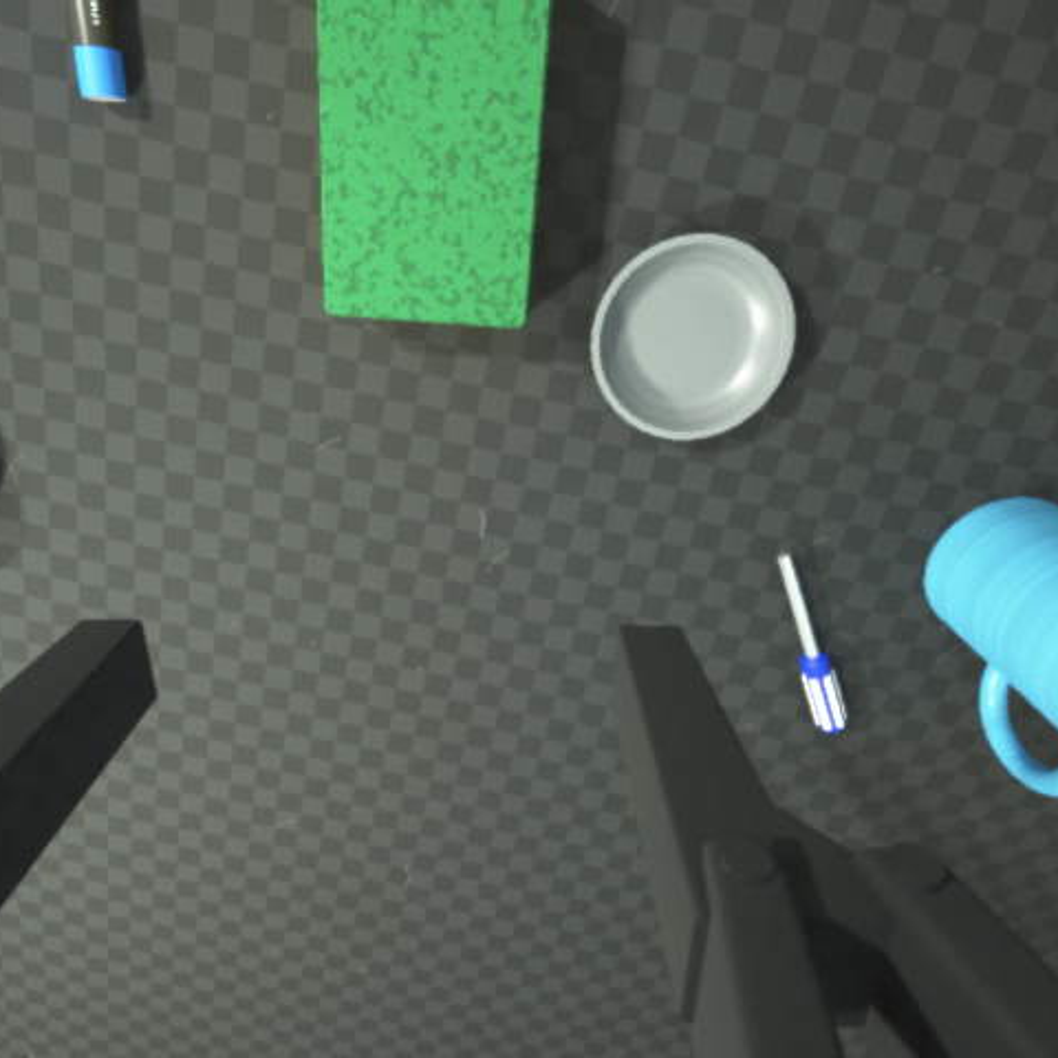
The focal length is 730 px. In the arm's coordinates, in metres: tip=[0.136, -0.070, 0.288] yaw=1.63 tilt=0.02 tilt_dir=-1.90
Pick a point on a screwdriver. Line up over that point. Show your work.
Screwdriver: at (814, 660)
Spot straight below the gripper: (469, 389)
Offset right in the picture ≈ 0.156 m
Offset up in the picture ≈ -0.119 m
Picture right, in the arm's axes = (cos(yaw), sin(yaw)) = (cos(1.63), sin(1.63)) = (-0.059, 0.998)
Picture up, in the arm's axes = (-sin(yaw), cos(yaw)) = (-0.998, -0.059)
Move = offset right × picture right + offset up × picture up = 0.156 × (-0.059, 0.998) + (-0.119) × (-0.998, -0.059) = (0.110, 0.163) m
New position = tip + move = (0.136, -0.070) + (0.110, 0.163) = (0.246, 0.093) m
Length of the move = √(0.110² + 0.163²) = 0.197 m
Already lined up (within 0.02 m)? 0.197 ≥ 0.02, so no
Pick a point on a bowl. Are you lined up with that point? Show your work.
Bowl: at (693, 336)
Spot straight below the gripper: (469, 389)
Offset right in the picture ≈ 0.088 m
Offset up in the picture ≈ 0.023 m
Picture right, in the arm's axes = (cos(yaw), sin(yaw)) = (cos(1.63), sin(1.63)) = (-0.059, 0.998)
Picture up, in the arm's axes = (-sin(yaw), cos(yaw)) = (-0.998, -0.059)
Move = offset right × picture right + offset up × picture up = 0.088 × (-0.059, 0.998) + 0.023 × (-0.998, -0.059) = (-0.028, 0.086) m
New position = tip + move = (0.136, -0.070) + (-0.028, 0.086) = (0.108, 0.016) m
Length of the move = √((-0.028)² + 0.086²) = 0.090 m
Lined up (within 0.02 m)? 0.090 ≥ 0.02, so no
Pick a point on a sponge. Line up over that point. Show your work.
Sponge: at (430, 157)
Spot straight below the gripper: (469, 389)
Offset right in the picture ≈ -0.010 m
Offset up in the picture ≈ 0.083 m
Picture right, in the arm's axes = (cos(yaw), sin(yaw)) = (cos(1.63), sin(1.63)) = (-0.059, 0.998)
Picture up, in the arm's axes = (-sin(yaw), cos(yaw)) = (-0.998, -0.059)
Move = offset right × picture right + offset up × picture up = -0.010 × (-0.059, 0.998) + 0.083 × (-0.998, -0.059) = (-0.082, -0.015) m
New position = tip + move = (0.136, -0.070) + (-0.082, -0.015) = (0.054, -0.085) m
Length of the move = √((-0.082)² + (-0.015)²) = 0.083 m
Already lined up (within 0.02 m)? 0.083 ≥ 0.02, so no
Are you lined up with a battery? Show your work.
Battery: at (98, 49)
Spot straight below the gripper: (469, 389)
Offset right in the picture ≈ -0.124 m
Offset up in the picture ≈ 0.117 m
Picture right, in the arm's axes = (cos(yaw), sin(yaw)) = (cos(1.63), sin(1.63)) = (-0.059, 0.998)
Picture up, in the arm's axes = (-sin(yaw), cos(yaw)) = (-0.998, -0.059)
Move = offset right × picture right + offset up × picture up = -0.124 × (-0.059, 0.998) + 0.117 × (-0.998, -0.059) = (-0.109, -0.131) m
New position = tip + move = (0.136, -0.070) + (-0.109, -0.131) = (0.027, -0.201) m
Length of the move = √((-0.109)² + (-0.131)²) = 0.170 m
Lined up (within 0.02 m)? 0.170 ≥ 0.02, so no
